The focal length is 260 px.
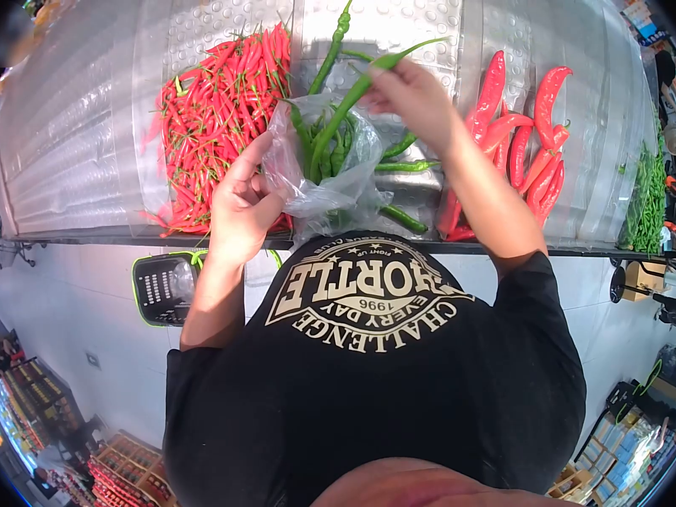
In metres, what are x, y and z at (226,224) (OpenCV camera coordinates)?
(-0.119, -0.030, 0.261)

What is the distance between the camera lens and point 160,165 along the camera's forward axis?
47.0 centimetres

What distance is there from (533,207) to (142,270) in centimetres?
165.2

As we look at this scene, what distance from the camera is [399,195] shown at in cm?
52.6

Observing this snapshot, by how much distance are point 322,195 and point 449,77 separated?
1.158 feet

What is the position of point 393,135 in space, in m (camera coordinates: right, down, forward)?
(0.106, -0.225, 0.457)

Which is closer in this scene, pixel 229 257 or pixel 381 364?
pixel 381 364

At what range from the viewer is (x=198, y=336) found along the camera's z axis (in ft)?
1.031

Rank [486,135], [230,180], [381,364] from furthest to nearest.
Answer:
[486,135] > [230,180] > [381,364]

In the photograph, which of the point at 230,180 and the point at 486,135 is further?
the point at 486,135

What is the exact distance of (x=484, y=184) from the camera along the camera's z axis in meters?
0.263

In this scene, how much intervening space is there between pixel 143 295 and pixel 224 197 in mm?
1312

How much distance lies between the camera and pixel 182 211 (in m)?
0.510

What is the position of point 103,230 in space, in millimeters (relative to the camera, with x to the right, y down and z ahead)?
(-768, -71, 590)

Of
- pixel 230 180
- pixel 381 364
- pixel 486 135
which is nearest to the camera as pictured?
pixel 381 364

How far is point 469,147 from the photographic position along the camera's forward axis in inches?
9.88

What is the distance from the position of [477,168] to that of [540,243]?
0.474 feet

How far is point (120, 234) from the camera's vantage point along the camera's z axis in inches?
22.84

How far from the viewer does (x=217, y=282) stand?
293 mm

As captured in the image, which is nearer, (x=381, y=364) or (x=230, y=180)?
(x=381, y=364)

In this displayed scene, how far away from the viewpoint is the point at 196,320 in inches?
12.30

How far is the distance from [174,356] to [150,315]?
108.7cm

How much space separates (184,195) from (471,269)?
57.17 inches
